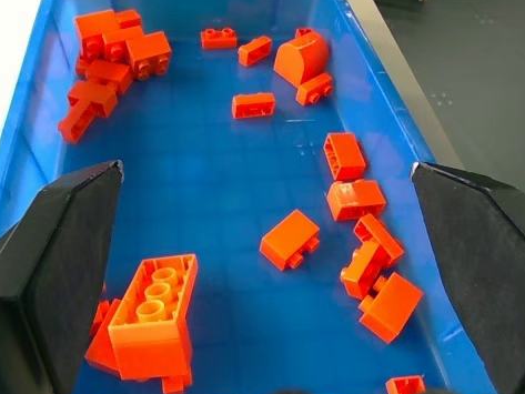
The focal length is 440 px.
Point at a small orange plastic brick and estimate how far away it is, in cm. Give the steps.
Pixel: (291, 239)
Opposite edges: (271, 260), (310, 221)
Size in the image = √((310 - 271)² + (260 - 221)²) = 55 px
Actual size ≈ 3.2 cm
Distance from the camera = focal length × actual size / size in the image = 440 × 3.2 / 55 = 25.6 cm
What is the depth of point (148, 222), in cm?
26.3
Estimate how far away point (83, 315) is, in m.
0.077
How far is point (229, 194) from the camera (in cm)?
28.0
